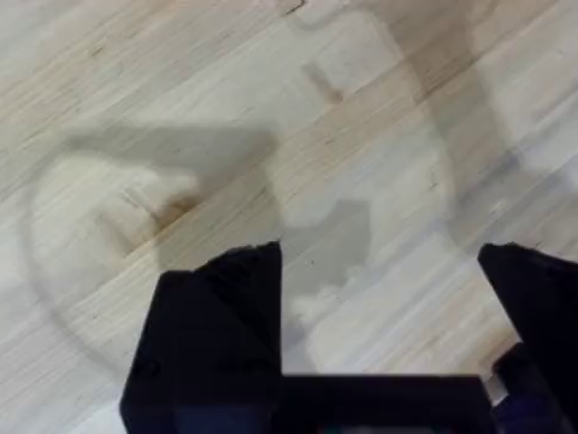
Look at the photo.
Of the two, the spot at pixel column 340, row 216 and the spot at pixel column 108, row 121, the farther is the spot at pixel column 340, row 216.
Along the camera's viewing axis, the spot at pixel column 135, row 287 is 0.37 m out.
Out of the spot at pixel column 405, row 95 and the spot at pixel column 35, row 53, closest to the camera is the spot at pixel column 35, row 53.
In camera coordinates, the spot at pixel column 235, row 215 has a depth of 0.39 m.
